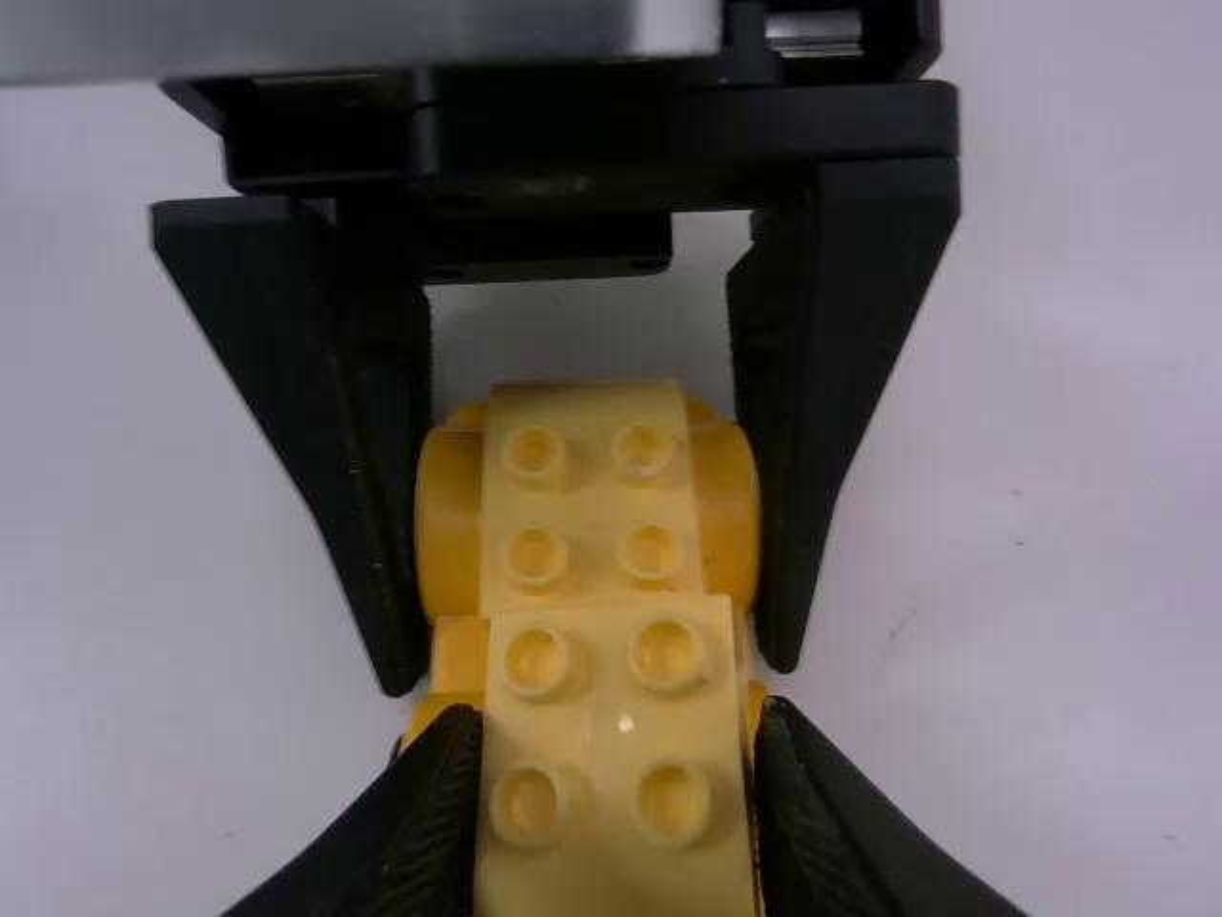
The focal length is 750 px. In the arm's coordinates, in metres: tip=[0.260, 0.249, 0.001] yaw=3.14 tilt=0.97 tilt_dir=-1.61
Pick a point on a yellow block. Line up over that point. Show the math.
Yellow block: pixel (613, 791)
Spot straight below the gripper: (618, 742)
Error right in the image ~ -0.001 m
Error up in the image ~ -0.007 m
Image right, in the arm's axes = (cos(yaw), sin(yaw)) = (cos(3.14), sin(3.14)) = (-1.000, 0.002)
Image up, in the arm's axes = (-sin(yaw), cos(yaw)) = (-0.002, -1.000)
Move = error right * image right + error up * image up = -0.001 * (-1.000, 0.002) + (-0.007) * (-0.002, -1.000) = (0.001, 0.007) m
Goal = tip + move = (0.260, 0.249) + (0.001, 0.007) = (0.261, 0.256) m
Distance to move = sqrt(0.001**2 + 0.007**2) = 0.007 m
Lined up before the move (within 0.02 m)? 0.007 < 0.02, so yes
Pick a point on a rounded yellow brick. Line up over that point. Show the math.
Rounded yellow brick: pixel (673, 803)
Spot straight below the gripper: (618, 742)
Error right in the image ~ 0.006 m
Error up in the image ~ -0.008 m
Image right, in the arm's axes = (cos(yaw), sin(yaw)) = (cos(3.14), sin(3.14)) = (-1.000, 0.002)
Image up, in the arm's axes = (-sin(yaw), cos(yaw)) = (-0.002, -1.000)
Move = error right * image right + error up * image up = 0.006 * (-1.000, 0.002) + (-0.008) * (-0.002, -1.000) = (-0.006, 0.008) m
Goal = tip + move = (0.260, 0.249) + (-0.006, 0.008) = (0.254, 0.257) m
Distance to move = sqrt((-0.006)**2 + 0.008**2) = 0.010 m
Lined up before the move (within 0.02 m)? 0.010 < 0.02, so yes
